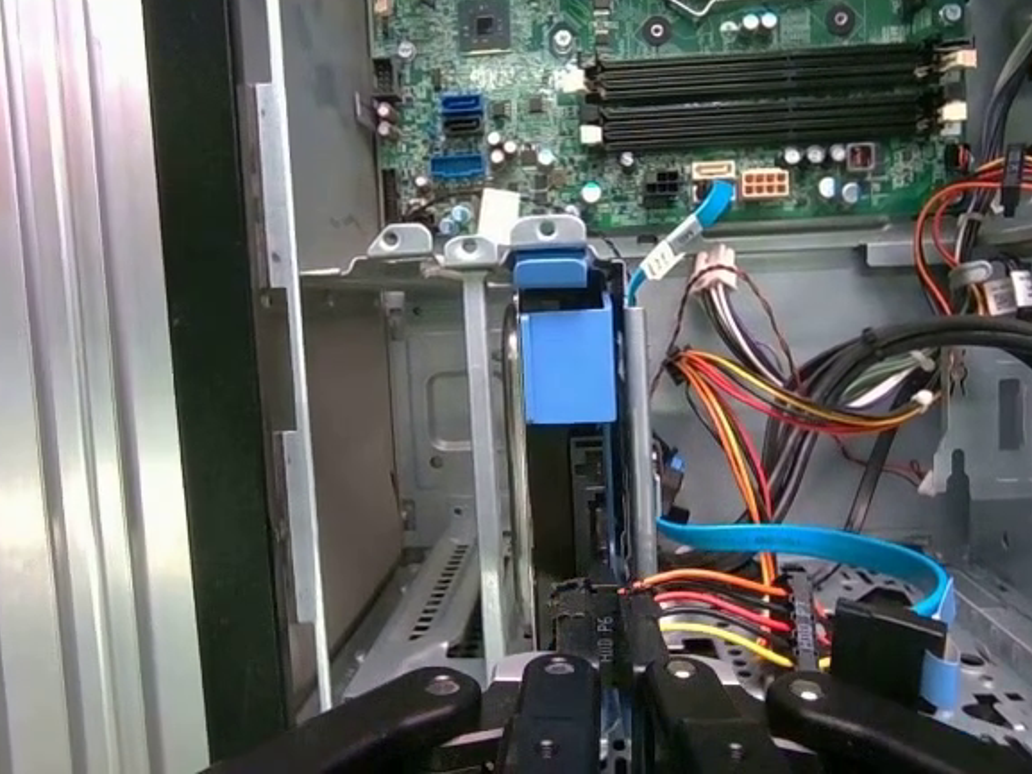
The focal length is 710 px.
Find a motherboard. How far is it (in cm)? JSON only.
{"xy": [594, 67], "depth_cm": 28.0}
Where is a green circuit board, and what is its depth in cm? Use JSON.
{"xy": [512, 59], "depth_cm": 29.7}
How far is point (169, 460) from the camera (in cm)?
33.3
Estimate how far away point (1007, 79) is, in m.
0.277
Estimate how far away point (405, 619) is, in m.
0.236
